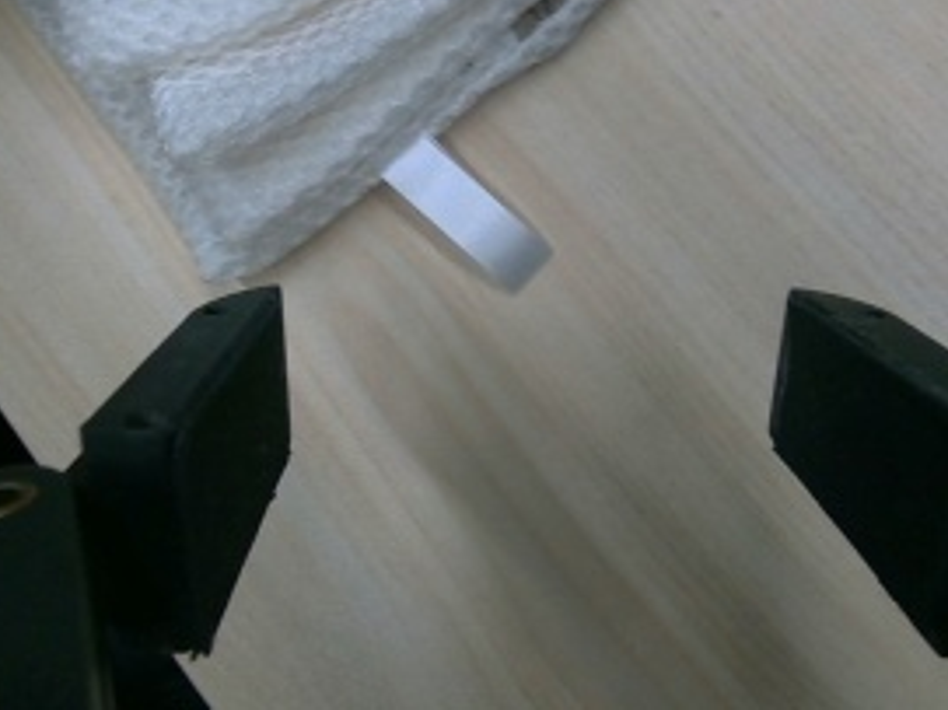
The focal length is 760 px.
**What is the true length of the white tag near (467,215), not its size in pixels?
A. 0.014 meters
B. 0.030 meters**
B

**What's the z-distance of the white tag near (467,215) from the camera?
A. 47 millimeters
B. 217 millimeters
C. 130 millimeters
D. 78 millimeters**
C

